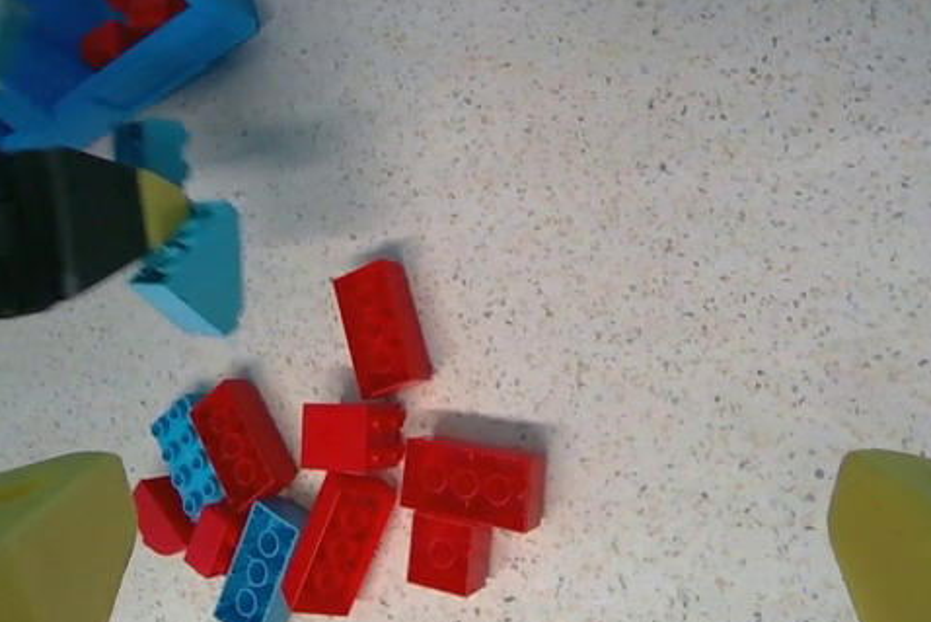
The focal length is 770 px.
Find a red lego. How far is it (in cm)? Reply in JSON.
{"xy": [372, 295], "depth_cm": 38.9}
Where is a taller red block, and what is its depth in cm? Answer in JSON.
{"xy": [242, 441], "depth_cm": 40.4}
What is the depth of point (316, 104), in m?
0.454
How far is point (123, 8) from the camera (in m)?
0.518
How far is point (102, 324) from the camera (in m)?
0.499
